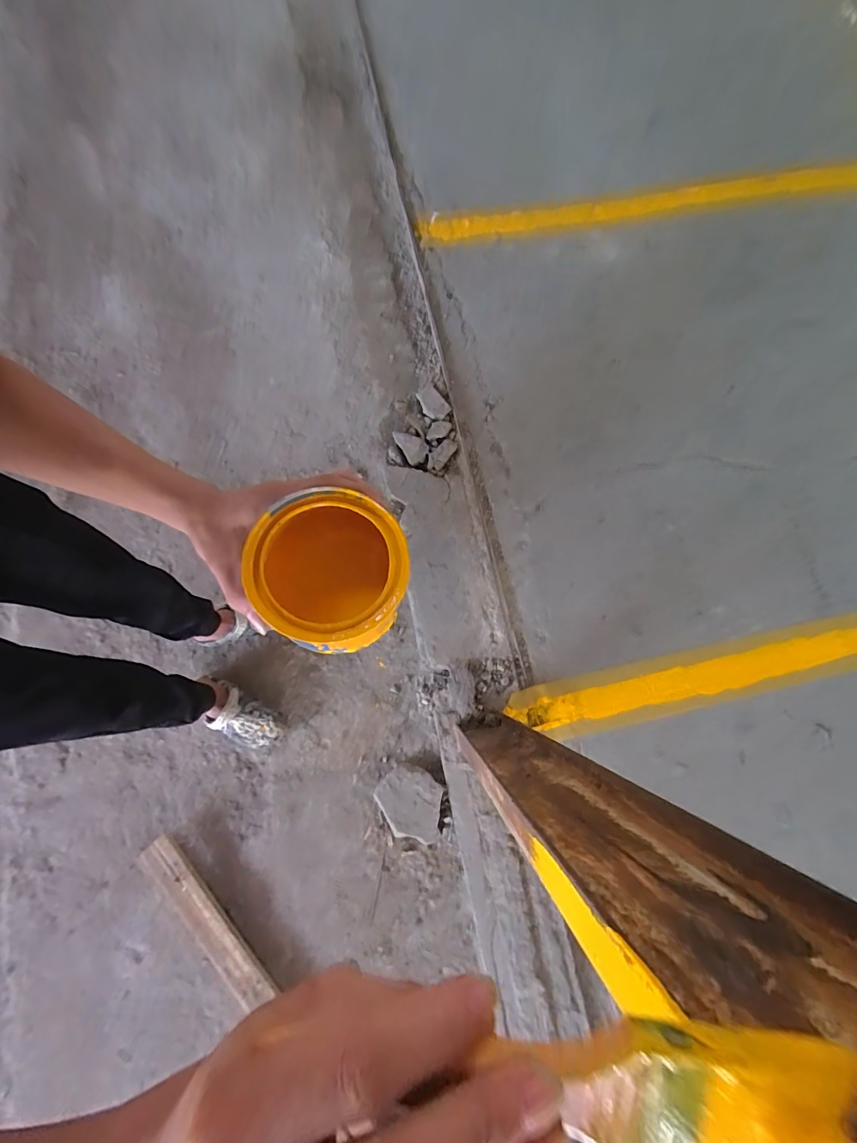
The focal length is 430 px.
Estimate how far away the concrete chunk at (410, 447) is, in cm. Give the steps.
Edges: (395, 431), (418, 467)
True span ≈ 12.4 cm
Span in the image = √((418 - 395)² + (467 - 431)²) = 43 px
Distance from the camera = focal length × true span / span in the image = 430 × 12.4 / 43 = 124.0 cm
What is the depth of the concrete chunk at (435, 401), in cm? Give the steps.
Edges: (419, 388), (445, 418)
True span ≈ 12.0 cm
Span in the image = √((445 - 419)² + (418 - 388)²) = 40 px
Distance from the camera = focal length × true span / span in the image = 430 × 12.0 / 40 = 129.0 cm
